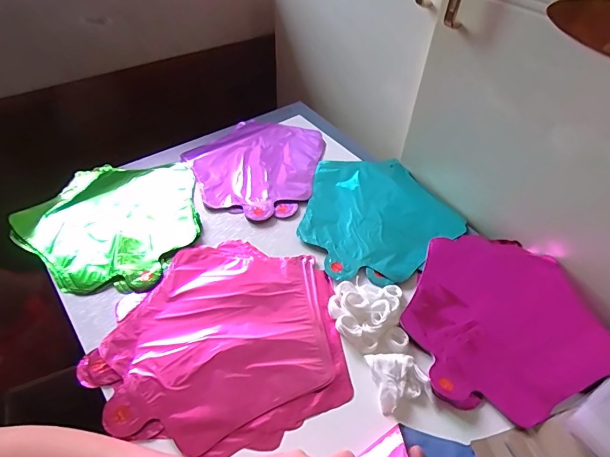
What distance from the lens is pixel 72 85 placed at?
2.855 feet

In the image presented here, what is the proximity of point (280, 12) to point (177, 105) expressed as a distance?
13.49 inches

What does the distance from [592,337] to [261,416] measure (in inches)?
15.51

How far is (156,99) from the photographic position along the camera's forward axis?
3.100 ft

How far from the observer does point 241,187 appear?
1.985ft

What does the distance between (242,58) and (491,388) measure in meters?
0.898

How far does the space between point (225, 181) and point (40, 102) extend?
0.539 metres

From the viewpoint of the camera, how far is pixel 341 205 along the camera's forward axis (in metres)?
0.596

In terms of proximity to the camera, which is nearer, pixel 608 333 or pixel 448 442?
pixel 448 442

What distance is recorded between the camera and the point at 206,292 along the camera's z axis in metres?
0.479

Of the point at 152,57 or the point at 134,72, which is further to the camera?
the point at 152,57

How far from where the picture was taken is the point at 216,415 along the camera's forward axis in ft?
1.274

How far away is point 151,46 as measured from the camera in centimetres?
101.9

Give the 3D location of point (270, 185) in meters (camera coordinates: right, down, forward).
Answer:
(-0.055, -0.068, 0.616)

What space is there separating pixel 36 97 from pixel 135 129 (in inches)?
8.06

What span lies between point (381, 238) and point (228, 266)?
0.702 ft

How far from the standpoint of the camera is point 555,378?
1.392 feet

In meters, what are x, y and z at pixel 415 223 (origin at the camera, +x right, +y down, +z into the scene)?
(0.161, -0.007, 0.571)

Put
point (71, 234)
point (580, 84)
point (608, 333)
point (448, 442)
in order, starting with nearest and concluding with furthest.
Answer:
point (448, 442), point (608, 333), point (580, 84), point (71, 234)

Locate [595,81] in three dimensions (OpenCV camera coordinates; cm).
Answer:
(39.6, -20.1, 53.3)

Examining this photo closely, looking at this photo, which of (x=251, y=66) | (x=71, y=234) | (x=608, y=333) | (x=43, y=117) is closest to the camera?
(x=608, y=333)

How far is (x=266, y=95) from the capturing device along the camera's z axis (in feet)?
3.477
